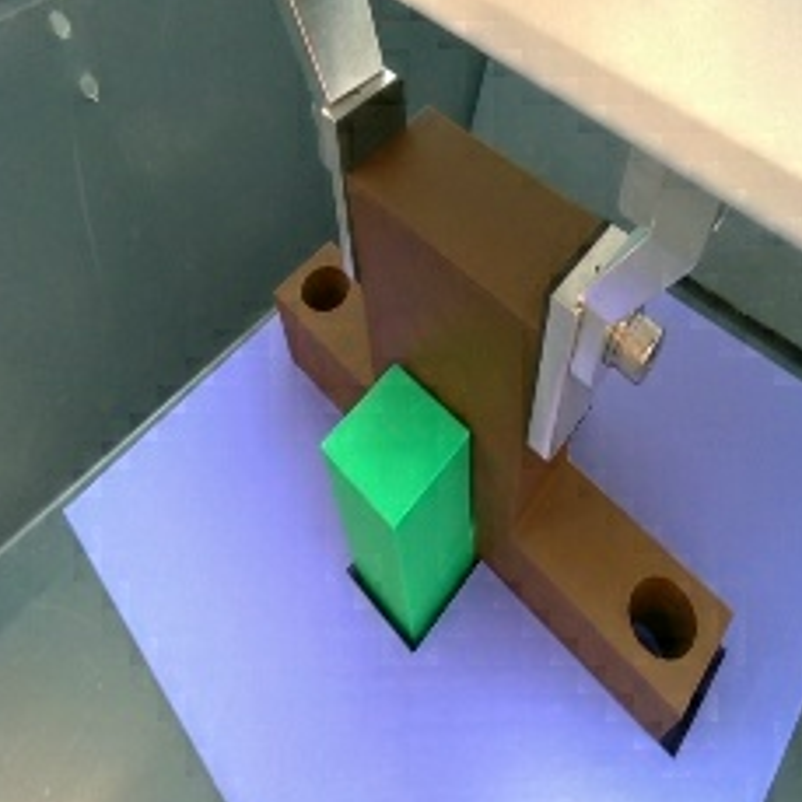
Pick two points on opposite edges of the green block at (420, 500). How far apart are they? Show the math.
Real span ≈ 3.7 cm
Endpoints: (346, 521), (467, 488)
Span in pixels = √((467 − 346)² + (521 − 488)²) = 125 px
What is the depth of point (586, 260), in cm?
11.6
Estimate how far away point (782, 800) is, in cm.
20.1
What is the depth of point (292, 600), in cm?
18.9
